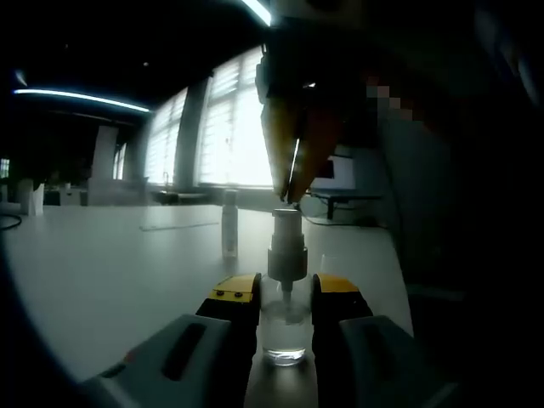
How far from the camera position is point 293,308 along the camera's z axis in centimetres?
8.3

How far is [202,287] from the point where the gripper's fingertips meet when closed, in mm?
125

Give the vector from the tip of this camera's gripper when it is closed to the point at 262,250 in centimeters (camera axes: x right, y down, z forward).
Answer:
(-3.0, 6.2, 23.9)

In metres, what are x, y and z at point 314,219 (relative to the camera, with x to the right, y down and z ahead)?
(0.171, 0.111, 0.832)

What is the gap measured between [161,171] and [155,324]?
139.30 inches

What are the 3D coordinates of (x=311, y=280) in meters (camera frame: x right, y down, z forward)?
(0.020, 0.049, 0.096)

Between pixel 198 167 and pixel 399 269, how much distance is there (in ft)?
7.920

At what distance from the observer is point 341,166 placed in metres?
1.086

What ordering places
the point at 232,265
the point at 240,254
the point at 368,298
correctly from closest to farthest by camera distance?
1. the point at 368,298
2. the point at 232,265
3. the point at 240,254

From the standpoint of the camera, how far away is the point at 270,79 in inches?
3.79

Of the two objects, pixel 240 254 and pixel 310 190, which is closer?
pixel 240 254

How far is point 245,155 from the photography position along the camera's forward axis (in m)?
1.803

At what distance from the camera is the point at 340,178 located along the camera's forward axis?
1.075m

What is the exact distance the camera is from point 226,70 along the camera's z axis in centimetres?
206.9

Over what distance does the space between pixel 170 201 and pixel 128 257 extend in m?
1.807

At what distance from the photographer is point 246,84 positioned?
6.026 ft

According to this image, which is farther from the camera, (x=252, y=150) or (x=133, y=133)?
(x=133, y=133)

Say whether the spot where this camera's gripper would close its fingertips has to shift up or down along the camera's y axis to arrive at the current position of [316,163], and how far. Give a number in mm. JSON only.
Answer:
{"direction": "up", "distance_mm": 66}

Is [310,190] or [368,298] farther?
[310,190]

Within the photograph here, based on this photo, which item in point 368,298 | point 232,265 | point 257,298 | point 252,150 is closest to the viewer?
point 257,298

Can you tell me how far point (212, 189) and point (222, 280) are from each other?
1952mm

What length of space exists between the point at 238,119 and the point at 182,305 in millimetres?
2018

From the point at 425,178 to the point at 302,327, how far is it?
48.07 inches

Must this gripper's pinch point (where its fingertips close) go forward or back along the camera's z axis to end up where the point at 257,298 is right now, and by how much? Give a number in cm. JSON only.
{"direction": "back", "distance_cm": 3.9}

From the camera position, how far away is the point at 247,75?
184.1cm

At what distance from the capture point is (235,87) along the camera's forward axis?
6.383 feet

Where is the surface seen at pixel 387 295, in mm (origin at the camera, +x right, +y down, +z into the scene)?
(134, 121, 166)
